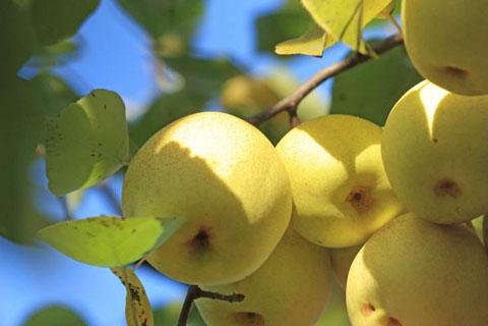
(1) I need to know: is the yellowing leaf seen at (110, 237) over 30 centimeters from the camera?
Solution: yes
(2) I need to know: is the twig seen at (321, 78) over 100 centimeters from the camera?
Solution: no
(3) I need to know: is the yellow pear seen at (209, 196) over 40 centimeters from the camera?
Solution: yes
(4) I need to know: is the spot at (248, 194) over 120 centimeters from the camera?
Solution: no
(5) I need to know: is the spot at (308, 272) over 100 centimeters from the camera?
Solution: no
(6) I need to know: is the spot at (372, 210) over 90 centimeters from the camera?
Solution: no
